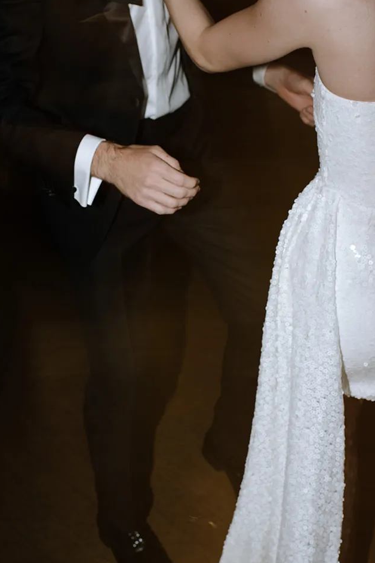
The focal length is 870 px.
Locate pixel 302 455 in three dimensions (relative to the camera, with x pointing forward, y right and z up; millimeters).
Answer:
(1185, 155, -235)

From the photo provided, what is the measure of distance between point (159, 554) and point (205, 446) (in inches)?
13.4

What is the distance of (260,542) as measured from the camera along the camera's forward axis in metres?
1.30

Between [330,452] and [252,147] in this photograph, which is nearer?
[330,452]

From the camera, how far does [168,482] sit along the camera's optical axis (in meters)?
1.82

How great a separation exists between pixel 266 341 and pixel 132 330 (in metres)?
0.39

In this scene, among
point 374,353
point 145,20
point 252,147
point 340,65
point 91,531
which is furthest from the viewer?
point 252,147

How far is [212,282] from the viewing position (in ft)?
5.42

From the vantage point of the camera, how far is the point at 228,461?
71.9 inches

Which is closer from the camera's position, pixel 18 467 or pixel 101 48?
pixel 101 48

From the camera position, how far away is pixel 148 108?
1.46 meters

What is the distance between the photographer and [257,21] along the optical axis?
1036mm

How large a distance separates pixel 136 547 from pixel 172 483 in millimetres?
256

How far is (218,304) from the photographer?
1.67 metres

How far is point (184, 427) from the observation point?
6.55 feet

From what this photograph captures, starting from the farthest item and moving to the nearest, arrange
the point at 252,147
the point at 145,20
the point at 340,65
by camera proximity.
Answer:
1. the point at 252,147
2. the point at 145,20
3. the point at 340,65

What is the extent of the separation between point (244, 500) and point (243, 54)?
0.64m

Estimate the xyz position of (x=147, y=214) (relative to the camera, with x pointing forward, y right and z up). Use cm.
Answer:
(149, -7, 12)

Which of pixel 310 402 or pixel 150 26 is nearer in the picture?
pixel 310 402

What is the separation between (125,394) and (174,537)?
320 millimetres

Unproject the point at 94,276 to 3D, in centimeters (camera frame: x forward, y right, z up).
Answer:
(148, -16, 1)

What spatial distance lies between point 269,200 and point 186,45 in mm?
1298

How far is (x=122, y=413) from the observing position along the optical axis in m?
1.58
